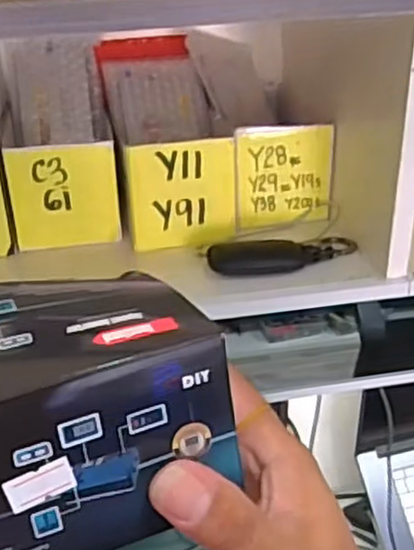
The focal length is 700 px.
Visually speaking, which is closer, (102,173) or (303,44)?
(102,173)

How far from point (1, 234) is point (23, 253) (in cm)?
2.7

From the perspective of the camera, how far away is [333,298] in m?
0.569

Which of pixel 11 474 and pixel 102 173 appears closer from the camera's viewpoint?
pixel 11 474

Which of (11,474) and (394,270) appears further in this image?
(394,270)

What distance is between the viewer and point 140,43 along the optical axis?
0.736m

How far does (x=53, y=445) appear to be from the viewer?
0.713ft

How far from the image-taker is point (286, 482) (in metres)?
0.280

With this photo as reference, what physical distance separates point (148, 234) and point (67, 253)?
77 millimetres

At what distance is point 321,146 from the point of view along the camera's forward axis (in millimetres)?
643

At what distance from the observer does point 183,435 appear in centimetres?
23.7

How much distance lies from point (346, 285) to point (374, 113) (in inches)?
5.25

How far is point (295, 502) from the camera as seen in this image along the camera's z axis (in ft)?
0.902

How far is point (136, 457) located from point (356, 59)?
450 mm

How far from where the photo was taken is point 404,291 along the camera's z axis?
0.566m

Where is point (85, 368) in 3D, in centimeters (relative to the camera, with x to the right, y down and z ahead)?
(-3.9, 3.0, 22.2)

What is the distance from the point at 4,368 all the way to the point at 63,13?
0.223 m

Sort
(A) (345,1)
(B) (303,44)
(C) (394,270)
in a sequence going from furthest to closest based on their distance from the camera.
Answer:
(B) (303,44) > (C) (394,270) > (A) (345,1)

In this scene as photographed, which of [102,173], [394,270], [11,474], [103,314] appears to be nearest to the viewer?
[11,474]

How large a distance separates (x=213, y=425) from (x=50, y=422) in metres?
0.057

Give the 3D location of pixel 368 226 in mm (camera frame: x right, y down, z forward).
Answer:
(135, -39, 596)

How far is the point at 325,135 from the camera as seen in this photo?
0.640 meters

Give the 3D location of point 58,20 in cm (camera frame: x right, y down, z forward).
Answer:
(-7.6, -12.9, 37.3)
